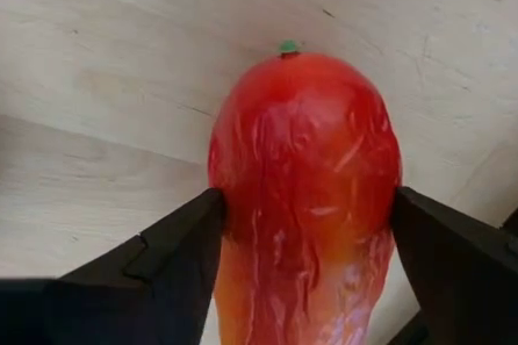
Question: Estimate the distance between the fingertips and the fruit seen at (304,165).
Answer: My estimate: 1.0 in.

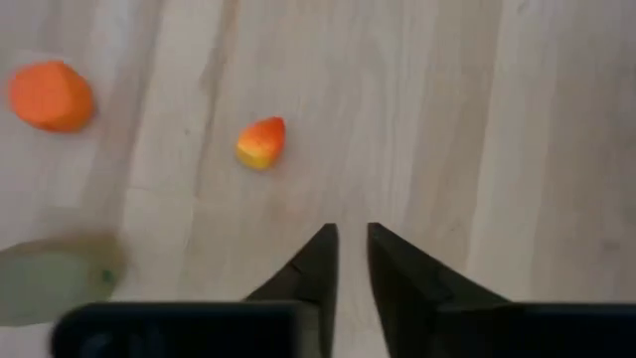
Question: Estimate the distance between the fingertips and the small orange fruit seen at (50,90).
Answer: My estimate: 7.7 in.

